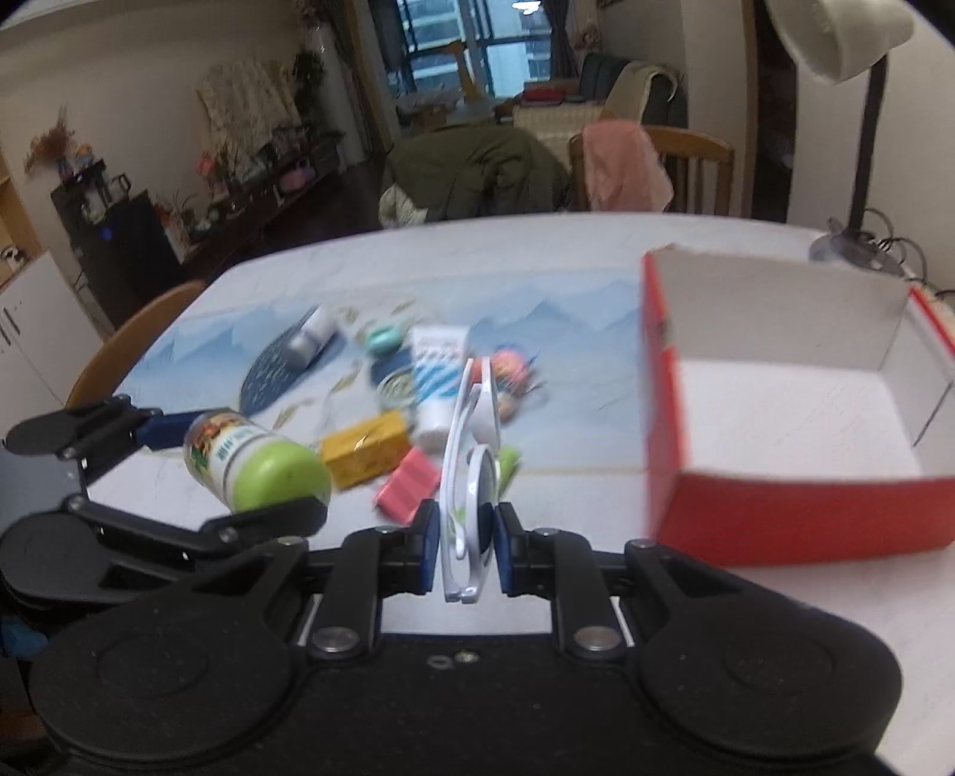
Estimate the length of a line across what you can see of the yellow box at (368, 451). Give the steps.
Real size ~ 4.5 cm
Endpoints: (357, 423), (379, 476)
Apparent size = sqrt((379 - 357)**2 + (476 - 423)**2) = 57 px
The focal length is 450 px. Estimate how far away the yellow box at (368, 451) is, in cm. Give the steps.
Distance from the camera = focal length * real size / apparent size = 450 * 4.5 / 57 = 35.5 cm
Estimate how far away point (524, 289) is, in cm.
49.8
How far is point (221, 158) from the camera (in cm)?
260.8
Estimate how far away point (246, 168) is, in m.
2.88
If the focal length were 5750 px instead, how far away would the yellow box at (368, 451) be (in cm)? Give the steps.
Distance from the camera = focal length * real size / apparent size = 5750 * 4.5 / 57 = 453.9 cm
